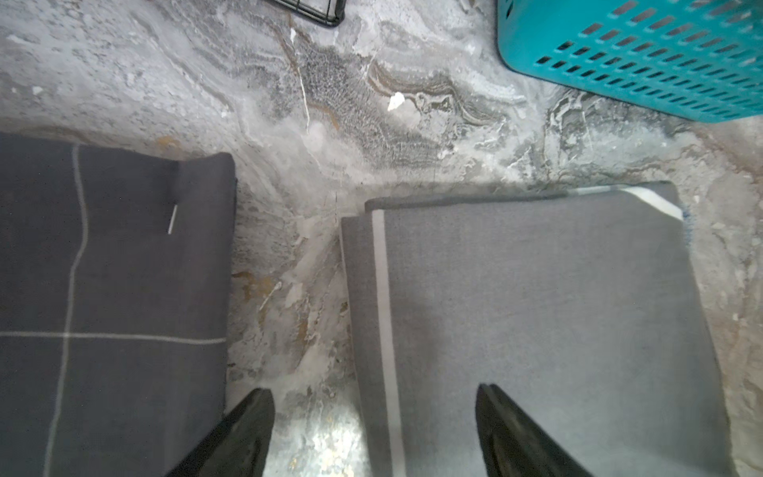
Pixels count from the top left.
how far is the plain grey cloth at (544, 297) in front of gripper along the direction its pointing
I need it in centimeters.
4.4 centimeters

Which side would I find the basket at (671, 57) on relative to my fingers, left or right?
Right

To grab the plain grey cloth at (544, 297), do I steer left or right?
Right

